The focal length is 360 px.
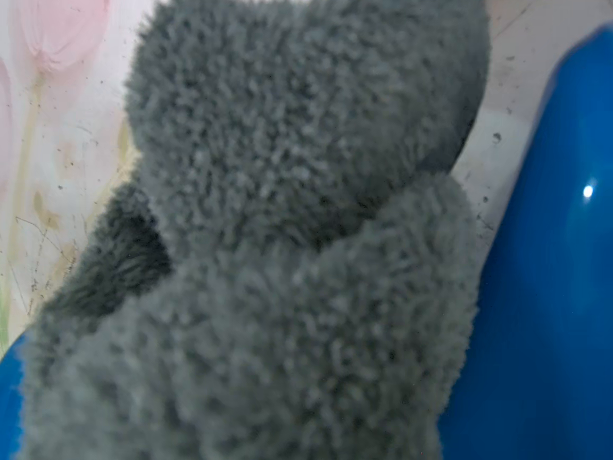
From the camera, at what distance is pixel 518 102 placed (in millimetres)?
137

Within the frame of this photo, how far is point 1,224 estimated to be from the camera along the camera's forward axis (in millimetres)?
330

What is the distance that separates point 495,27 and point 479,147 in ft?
0.142

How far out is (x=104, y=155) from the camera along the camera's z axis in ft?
0.855

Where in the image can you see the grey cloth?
[279,273]

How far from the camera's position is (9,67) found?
12.35 inches

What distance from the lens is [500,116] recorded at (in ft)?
0.459

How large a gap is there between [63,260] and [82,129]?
9.2cm

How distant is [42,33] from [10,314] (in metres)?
0.213

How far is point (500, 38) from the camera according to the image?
0.140 metres

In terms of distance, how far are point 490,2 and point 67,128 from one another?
279 mm

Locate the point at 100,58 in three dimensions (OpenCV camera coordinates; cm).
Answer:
(-13.4, -10.4, 25.9)

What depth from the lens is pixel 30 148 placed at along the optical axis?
0.304m

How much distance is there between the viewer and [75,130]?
27.5 cm

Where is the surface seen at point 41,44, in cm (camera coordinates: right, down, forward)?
(-19.0, -12.4, 29.1)
